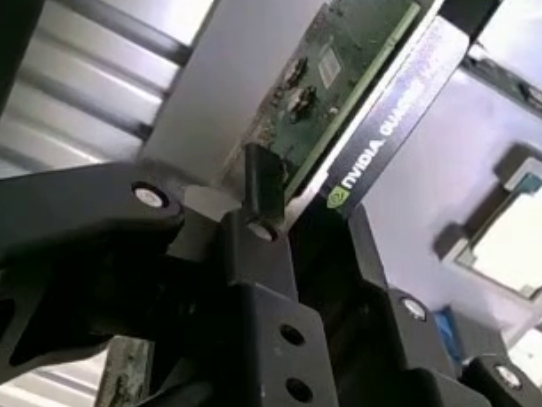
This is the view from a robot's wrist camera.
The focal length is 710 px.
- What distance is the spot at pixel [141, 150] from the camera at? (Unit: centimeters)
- 32 cm
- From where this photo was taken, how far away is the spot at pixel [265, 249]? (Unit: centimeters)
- 11 cm
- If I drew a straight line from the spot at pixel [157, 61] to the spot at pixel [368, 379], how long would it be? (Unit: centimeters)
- 22 cm
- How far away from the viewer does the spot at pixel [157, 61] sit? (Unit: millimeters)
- 297 mm
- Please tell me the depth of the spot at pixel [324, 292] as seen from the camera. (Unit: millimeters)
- 133 mm
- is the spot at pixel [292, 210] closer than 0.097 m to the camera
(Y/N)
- N
